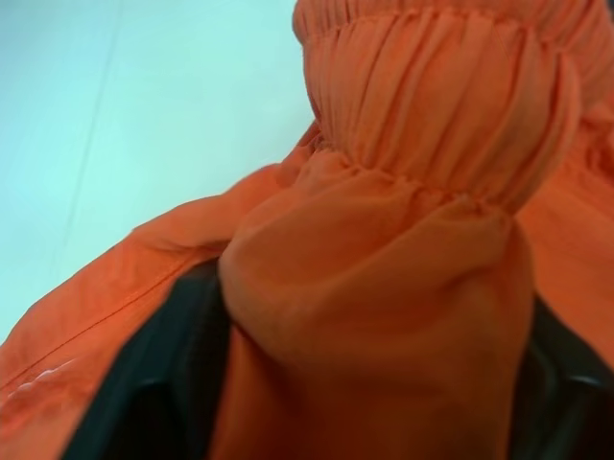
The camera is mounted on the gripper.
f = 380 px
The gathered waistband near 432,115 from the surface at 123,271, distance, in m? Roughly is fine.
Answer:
0.10
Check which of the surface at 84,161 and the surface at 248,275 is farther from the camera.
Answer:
surface at 84,161
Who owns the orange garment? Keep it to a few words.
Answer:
Can't tell from the photo
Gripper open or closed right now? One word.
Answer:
Closed
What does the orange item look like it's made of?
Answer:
It looks like a thin woven fabric, possibly a synthetic.
